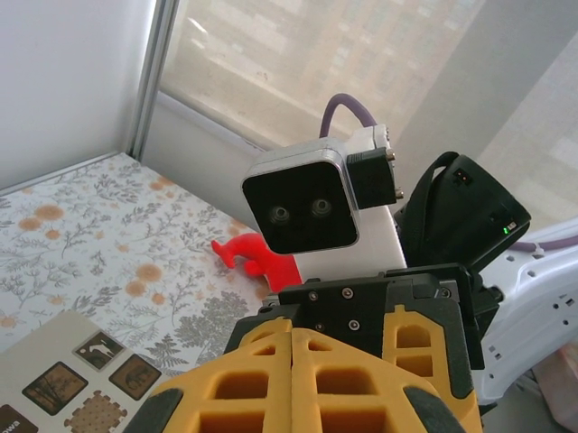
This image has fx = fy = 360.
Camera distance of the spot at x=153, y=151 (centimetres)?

Approx. 93.7cm

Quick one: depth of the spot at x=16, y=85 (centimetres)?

Approx. 55.7cm

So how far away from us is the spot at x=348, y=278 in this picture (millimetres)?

Approx. 178mm

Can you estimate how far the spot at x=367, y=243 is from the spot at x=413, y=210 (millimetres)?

Approx. 75mm

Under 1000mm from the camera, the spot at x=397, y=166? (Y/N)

Y

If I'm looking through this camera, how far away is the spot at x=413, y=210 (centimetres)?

Approx. 22.4cm

